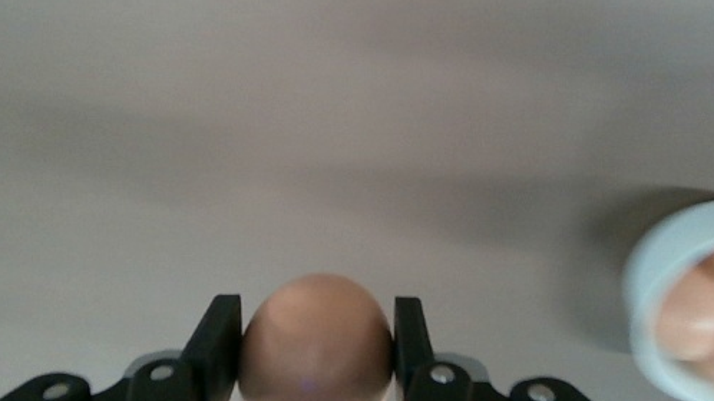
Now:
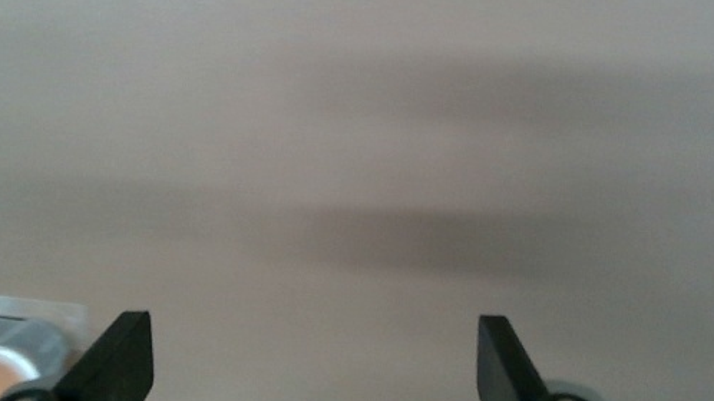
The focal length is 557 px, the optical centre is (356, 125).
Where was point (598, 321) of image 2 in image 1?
[404, 123]
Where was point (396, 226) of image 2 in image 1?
[185, 5]
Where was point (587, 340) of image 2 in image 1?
[393, 143]
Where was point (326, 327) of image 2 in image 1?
[121, 115]
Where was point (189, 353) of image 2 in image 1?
out of view
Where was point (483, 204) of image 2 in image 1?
out of view
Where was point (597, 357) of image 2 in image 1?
[403, 162]
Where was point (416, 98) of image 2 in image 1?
out of view
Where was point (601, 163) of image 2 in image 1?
out of view
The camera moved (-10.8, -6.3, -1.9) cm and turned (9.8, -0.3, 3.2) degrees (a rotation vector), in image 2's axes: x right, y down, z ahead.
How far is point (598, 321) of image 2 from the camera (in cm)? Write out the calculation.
Match in image 1: (404, 123)
Lens distortion: small
Corrected for the turn = (404, 123) rotated by (-9.8, 0.3, -3.2) degrees = (410, 216)
Disparity in x = 410 - 598 = -188 px
Pixels from centre = 410 - 356 = 54 px
Depth = (focal length * move right - pixels from centre * move ahead) / disparity = (557 * (-10.8) - 54 * (-1.9)) / (-188) = (-6015.6 - (-102.6)) / (-188) = -5913 / (-188) = 31.5 cm
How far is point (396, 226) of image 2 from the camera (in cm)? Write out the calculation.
Match in image 1: (185, 5)
Lens distortion: small
Corrected for the turn = (185, 5) rotated by (-9.8, 0.3, -3.2) degrees = (188, 111)
Disparity in x = 188 - 396 = -208 px
Pixels from centre = 188 - 356 = -168 px
Depth = (focal length * move right - pixels from centre * move ahead) / disparity = (557 * (-10.8) - (-168) * (-1.9)) / (-208) = (-6015.6 - 319.2) / (-208) = -6334.8 / (-208) = 30.5 cm
